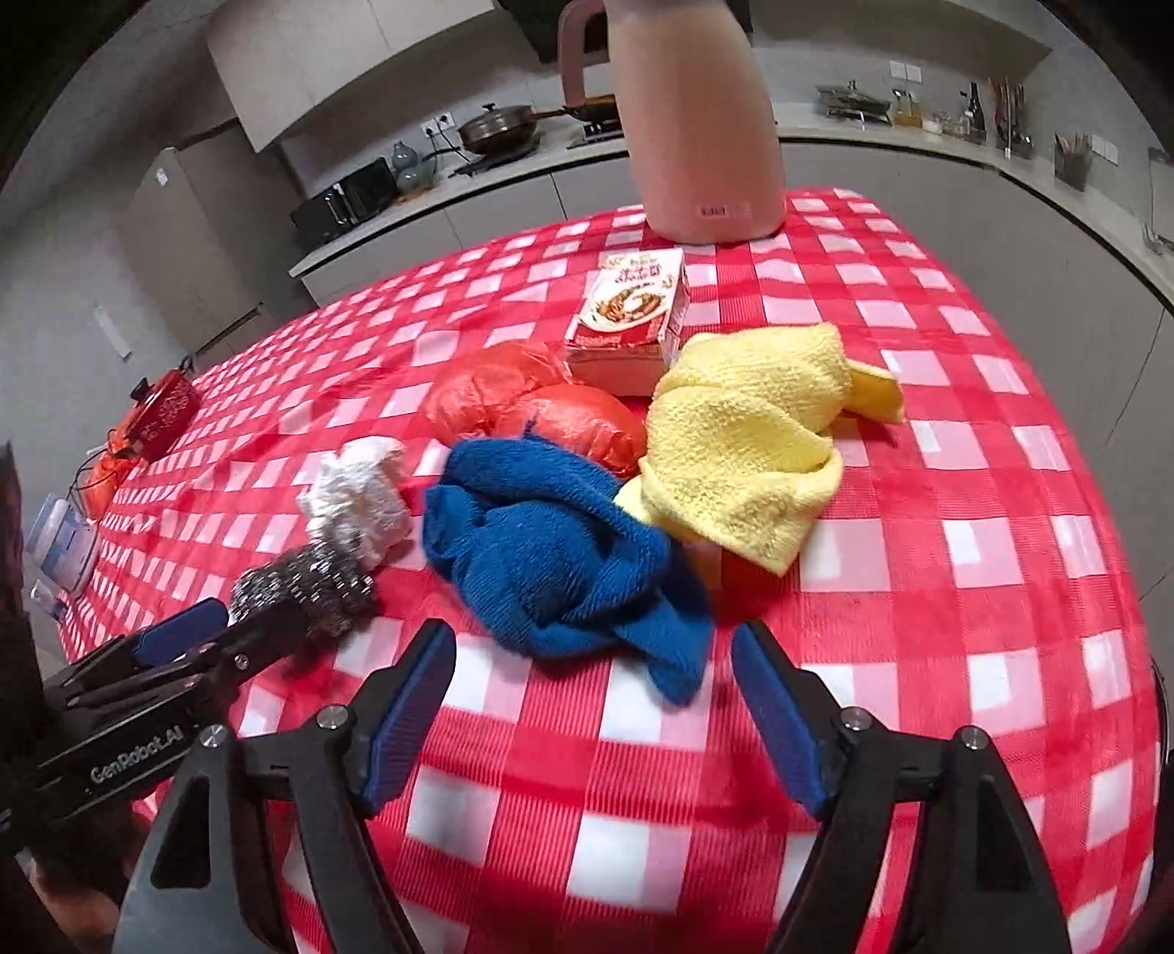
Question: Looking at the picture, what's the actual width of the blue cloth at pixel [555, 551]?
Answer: Around 6.3 cm

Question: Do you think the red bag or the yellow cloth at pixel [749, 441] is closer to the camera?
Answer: The yellow cloth

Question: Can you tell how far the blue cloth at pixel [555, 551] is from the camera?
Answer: Around 13.5 cm

